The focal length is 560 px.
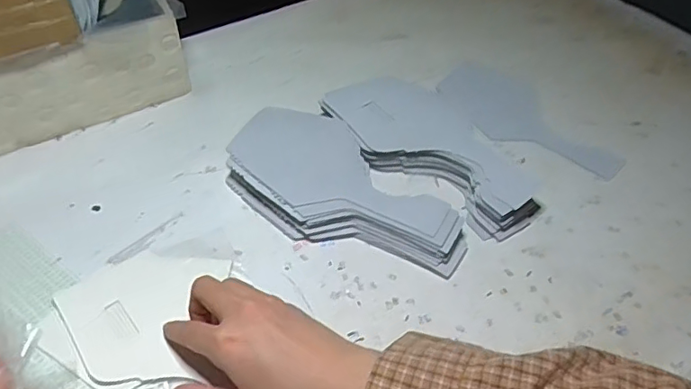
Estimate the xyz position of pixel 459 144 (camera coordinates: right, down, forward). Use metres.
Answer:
(0.106, -0.046, 0.518)

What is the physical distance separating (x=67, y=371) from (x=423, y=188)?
0.316 m

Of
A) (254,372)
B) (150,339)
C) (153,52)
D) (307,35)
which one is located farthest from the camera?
(307,35)

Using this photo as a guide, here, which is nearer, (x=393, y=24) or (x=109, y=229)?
(x=109, y=229)

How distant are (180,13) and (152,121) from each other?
0.110 metres

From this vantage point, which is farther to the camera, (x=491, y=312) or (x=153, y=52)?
(x=153, y=52)

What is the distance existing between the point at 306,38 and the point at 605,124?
1.153ft

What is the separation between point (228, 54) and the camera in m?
0.652

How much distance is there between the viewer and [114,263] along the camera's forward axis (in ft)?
1.454

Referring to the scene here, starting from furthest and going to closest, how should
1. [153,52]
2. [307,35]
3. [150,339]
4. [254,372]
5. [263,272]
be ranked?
1. [307,35]
2. [153,52]
3. [263,272]
4. [150,339]
5. [254,372]

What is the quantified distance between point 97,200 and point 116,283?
0.097m

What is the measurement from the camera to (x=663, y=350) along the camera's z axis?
39.6 centimetres

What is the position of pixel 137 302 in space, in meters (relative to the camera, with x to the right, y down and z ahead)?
(-0.154, 0.080, 0.414)

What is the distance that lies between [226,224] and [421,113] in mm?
212

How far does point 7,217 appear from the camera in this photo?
1.550 ft

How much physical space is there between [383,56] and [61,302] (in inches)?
15.89

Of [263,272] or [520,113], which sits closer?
[263,272]

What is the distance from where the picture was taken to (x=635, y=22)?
0.719 m

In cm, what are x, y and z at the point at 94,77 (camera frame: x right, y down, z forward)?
(-23.8, -11.0, 52.8)

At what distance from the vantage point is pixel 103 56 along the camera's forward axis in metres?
0.520

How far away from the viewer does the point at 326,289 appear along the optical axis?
1.410 ft

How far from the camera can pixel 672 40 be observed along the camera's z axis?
2.276 ft

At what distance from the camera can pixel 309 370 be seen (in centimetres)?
32.2
